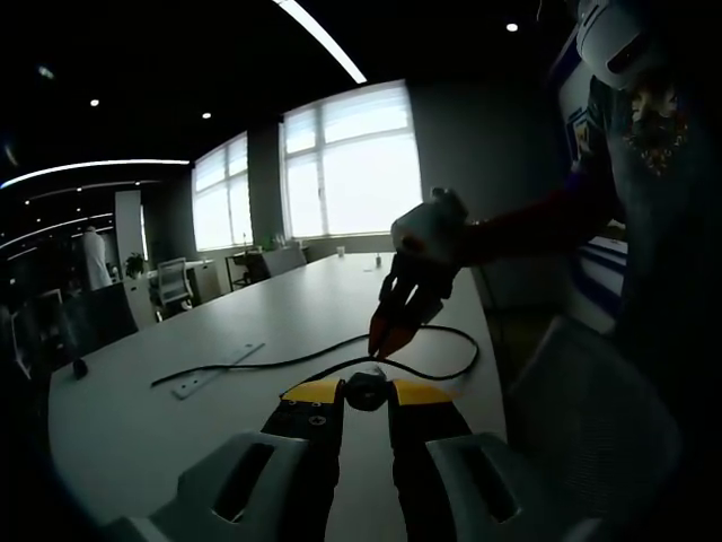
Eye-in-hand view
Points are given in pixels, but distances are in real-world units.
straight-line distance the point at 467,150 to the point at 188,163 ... 5.4 metres
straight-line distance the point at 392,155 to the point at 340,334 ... 2.3 metres
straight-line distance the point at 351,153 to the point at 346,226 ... 0.9 metres
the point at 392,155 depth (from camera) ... 2.4 metres
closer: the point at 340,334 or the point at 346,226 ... the point at 340,334
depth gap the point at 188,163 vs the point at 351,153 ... 1.3 metres
